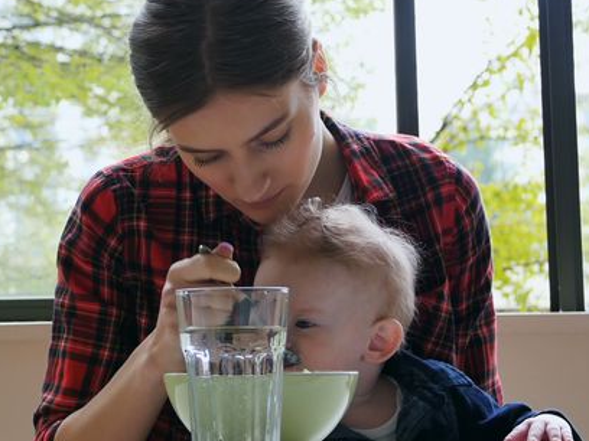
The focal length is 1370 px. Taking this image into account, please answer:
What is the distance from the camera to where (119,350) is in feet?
5.58

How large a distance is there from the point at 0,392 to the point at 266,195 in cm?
96

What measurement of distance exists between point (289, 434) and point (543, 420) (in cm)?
36

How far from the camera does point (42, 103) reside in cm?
270

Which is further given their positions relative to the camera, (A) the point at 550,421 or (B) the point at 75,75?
(B) the point at 75,75

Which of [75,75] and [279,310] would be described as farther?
[75,75]

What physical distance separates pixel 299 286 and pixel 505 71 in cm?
127

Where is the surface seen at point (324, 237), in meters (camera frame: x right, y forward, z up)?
(0.03, 1.56, -0.02)

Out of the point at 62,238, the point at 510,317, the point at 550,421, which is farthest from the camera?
the point at 510,317

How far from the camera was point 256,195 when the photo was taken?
1616 millimetres

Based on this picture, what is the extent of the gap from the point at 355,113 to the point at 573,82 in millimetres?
418

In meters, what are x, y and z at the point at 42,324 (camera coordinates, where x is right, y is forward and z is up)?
(-0.45, 2.40, -0.19)

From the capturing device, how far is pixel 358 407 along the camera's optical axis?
5.19 feet

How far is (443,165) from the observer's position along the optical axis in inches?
73.3

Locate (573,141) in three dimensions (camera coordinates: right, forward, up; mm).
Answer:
(528, 2643, 150)

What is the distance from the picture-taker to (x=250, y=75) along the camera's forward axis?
1560mm

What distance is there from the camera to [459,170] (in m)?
1.86

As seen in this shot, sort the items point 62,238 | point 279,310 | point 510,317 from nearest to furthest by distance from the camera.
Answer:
point 279,310
point 62,238
point 510,317

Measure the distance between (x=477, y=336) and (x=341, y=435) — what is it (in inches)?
13.3

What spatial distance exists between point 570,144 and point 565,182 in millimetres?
72

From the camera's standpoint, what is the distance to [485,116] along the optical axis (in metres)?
2.68

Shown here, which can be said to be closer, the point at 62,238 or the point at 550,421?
the point at 550,421

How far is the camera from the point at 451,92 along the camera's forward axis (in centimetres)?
268
